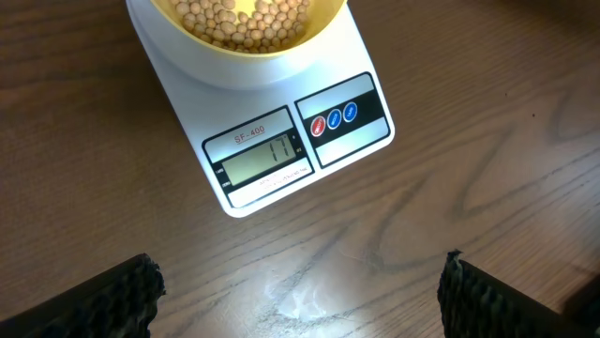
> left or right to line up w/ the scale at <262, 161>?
Left.
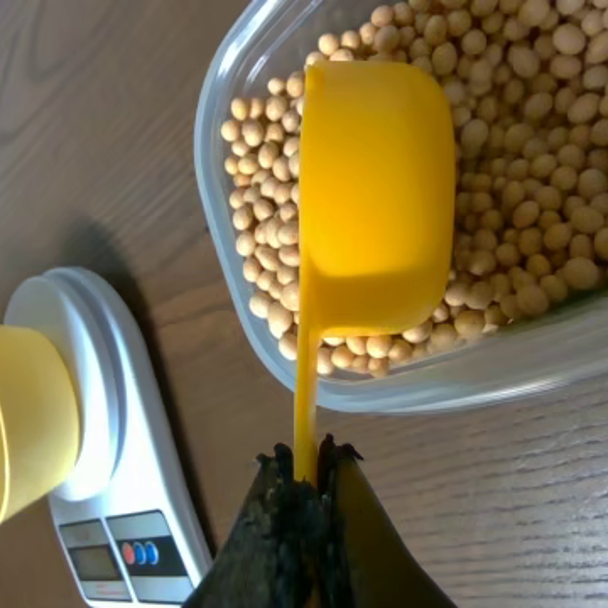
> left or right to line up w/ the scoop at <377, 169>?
Right.
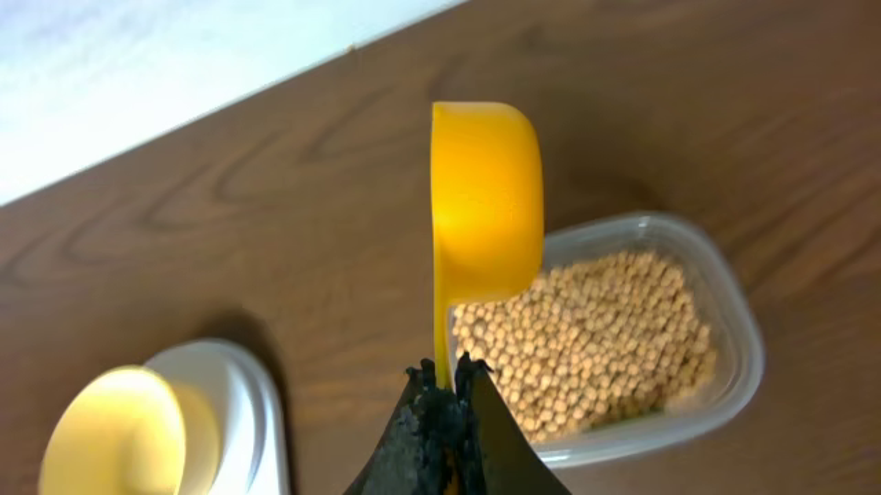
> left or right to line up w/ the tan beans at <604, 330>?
Right.
